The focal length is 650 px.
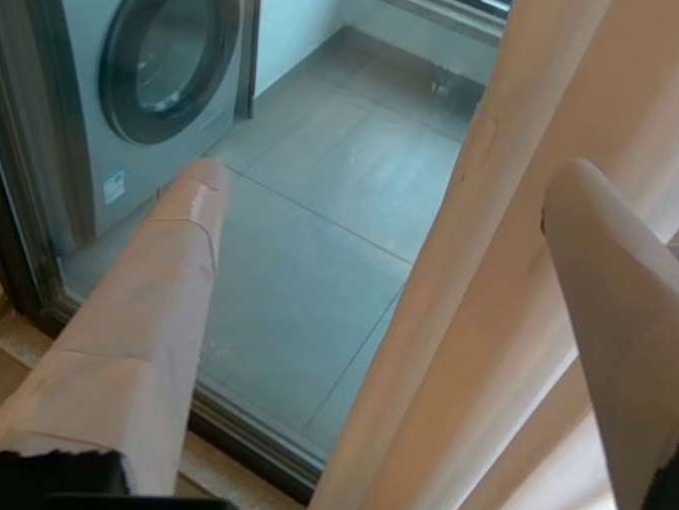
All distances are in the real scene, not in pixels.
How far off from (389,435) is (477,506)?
0.112 m

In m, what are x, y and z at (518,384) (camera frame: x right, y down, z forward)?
(0.122, 0.087, 0.445)

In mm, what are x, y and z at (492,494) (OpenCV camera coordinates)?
(132, 206, 570)

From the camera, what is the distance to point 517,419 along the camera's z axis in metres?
0.483

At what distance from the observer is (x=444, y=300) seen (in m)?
0.427

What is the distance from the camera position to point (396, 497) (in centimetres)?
62.3

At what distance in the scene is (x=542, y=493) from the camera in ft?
1.782

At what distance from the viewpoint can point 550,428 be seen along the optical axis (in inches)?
18.46

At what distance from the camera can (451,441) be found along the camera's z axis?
52.0cm

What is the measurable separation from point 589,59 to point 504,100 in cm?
4.6

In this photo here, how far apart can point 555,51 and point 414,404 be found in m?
0.316

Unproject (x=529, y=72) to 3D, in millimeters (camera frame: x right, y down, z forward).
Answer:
(88, -84, 294)

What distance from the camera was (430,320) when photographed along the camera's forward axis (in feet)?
1.474

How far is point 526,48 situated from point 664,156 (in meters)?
0.082

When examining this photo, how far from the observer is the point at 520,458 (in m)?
0.514

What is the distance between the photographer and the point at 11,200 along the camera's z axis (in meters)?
1.044
